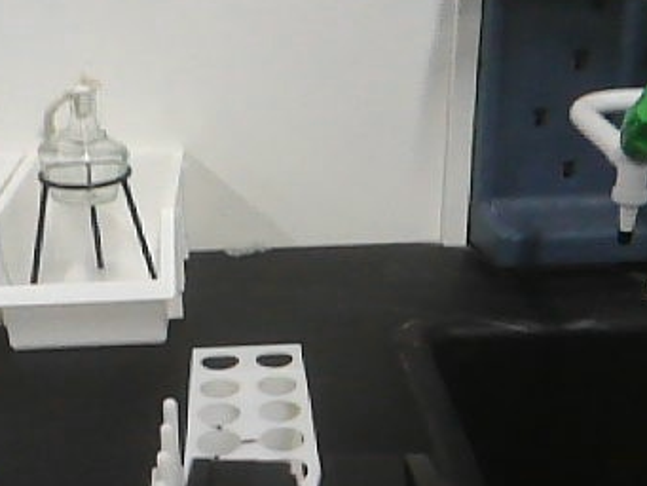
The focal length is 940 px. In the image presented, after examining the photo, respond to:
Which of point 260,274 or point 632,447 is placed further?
point 260,274

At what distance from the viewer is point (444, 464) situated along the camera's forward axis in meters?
0.634

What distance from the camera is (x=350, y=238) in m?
1.003

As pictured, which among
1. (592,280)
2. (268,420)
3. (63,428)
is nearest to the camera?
(268,420)

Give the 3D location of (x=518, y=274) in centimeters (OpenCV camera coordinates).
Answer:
(19.1, 3.1, 92.3)

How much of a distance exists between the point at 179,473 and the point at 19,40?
531 millimetres

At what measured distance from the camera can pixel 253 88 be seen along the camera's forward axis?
0.934 metres

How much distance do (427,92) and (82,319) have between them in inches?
16.16

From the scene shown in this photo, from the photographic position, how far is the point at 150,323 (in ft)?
2.570

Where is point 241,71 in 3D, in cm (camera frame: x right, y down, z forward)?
(-7.9, -16.8, 92.7)

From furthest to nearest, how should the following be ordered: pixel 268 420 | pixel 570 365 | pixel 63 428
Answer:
1. pixel 570 365
2. pixel 63 428
3. pixel 268 420

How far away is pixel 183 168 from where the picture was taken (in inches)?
35.86

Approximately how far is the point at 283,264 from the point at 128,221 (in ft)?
0.528

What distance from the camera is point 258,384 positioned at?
0.552 metres

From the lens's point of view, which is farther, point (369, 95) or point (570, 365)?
point (369, 95)

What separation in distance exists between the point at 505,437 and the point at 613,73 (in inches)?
14.49

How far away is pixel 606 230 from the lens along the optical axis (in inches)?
35.81

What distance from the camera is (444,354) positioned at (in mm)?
802

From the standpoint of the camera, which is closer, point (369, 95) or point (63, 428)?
point (63, 428)

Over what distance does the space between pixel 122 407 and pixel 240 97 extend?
1.183 ft

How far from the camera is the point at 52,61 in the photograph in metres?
0.907

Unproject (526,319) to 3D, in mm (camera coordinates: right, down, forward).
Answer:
(180, 68, 834)

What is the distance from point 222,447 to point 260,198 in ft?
1.664
